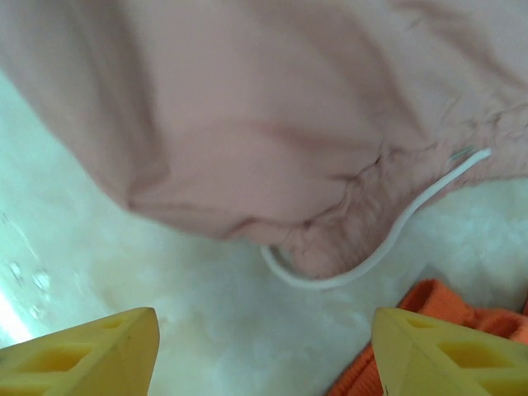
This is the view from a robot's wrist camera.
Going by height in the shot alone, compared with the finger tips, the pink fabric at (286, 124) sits higher.
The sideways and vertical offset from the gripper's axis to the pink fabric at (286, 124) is 1.3 cm right and 3.1 cm up.
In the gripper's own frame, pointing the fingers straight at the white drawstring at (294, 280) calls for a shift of 1.7 cm right and 5.3 cm down.
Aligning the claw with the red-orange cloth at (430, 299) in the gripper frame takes 10.6 cm right and 7.3 cm down.
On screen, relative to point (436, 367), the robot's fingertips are higher.
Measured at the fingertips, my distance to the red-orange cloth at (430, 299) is 15.6 cm.
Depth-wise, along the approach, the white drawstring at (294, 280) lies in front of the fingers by 8.4 cm.
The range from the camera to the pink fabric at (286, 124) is 18.7 cm.
